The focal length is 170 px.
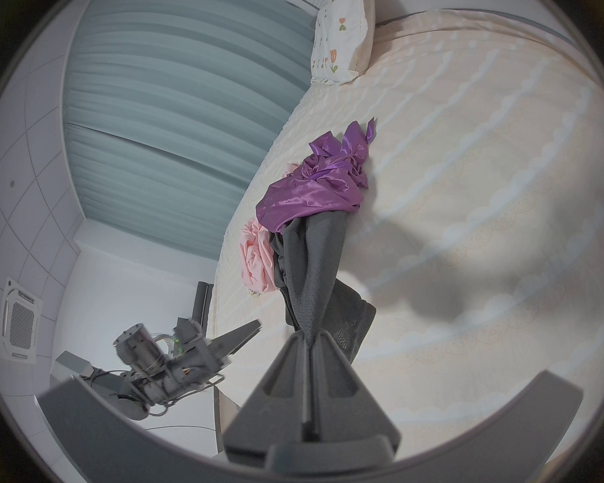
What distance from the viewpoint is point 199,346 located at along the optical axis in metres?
0.20

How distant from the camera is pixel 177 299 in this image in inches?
94.32

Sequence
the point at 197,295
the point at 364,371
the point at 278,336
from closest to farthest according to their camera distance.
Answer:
the point at 364,371, the point at 278,336, the point at 197,295

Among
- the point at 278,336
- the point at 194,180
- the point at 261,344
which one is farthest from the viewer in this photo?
the point at 194,180

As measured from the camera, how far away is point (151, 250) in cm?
221.3

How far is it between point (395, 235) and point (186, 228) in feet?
8.76

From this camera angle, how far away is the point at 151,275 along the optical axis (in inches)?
87.67

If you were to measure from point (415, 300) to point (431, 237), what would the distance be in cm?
6.7

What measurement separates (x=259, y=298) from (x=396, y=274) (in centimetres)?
40.3

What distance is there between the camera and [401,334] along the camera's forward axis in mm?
145

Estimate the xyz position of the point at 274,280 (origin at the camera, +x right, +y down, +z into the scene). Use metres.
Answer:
(-0.060, 0.086, 0.365)

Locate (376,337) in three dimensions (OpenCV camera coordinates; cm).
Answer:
(8.5, 10.9, 16.7)

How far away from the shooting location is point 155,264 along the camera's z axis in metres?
2.17

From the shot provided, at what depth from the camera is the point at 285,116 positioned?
121.8 cm

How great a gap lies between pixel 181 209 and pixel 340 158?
230.9cm

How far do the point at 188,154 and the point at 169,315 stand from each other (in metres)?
2.45

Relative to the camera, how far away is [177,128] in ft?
3.70

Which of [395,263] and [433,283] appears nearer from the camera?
[433,283]

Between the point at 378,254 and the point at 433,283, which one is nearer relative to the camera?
the point at 433,283

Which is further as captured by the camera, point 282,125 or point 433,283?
point 282,125

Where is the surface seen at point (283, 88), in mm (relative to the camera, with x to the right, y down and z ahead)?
(-148, -1174, 1036)

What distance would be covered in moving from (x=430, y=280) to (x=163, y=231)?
3021mm

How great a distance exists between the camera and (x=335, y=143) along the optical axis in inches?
13.35
